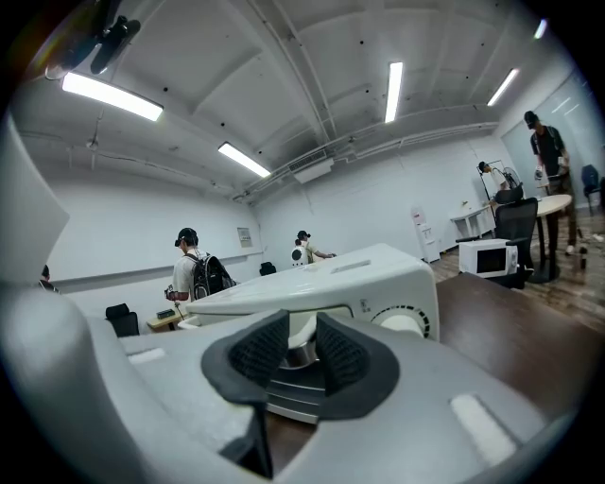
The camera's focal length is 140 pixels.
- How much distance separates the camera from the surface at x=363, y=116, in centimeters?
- 239.8 centimeters
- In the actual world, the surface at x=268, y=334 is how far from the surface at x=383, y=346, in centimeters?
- 6.7 centimeters
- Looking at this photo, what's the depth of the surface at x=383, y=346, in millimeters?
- 55 millimeters
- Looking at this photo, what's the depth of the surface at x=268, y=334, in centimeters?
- 8.2 centimeters
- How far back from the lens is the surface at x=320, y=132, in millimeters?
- 2621 millimeters
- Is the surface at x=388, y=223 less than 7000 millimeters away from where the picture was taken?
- yes
